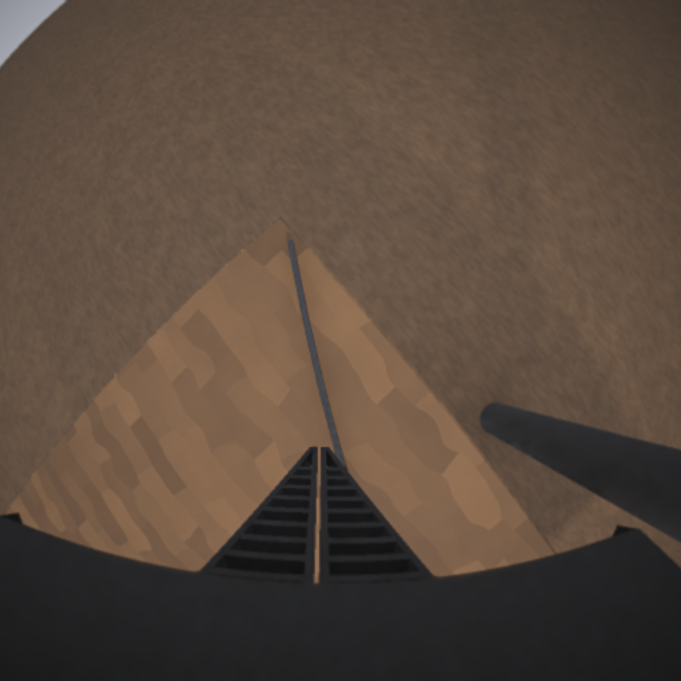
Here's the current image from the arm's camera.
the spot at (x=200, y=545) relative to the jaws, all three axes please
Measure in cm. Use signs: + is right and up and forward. -9.4, -13.7, 8.6
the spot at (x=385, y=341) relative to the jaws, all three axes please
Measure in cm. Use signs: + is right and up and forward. 4.2, 2.2, 10.8
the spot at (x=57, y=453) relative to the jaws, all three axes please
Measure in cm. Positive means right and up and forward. -25.3, -9.1, 12.3
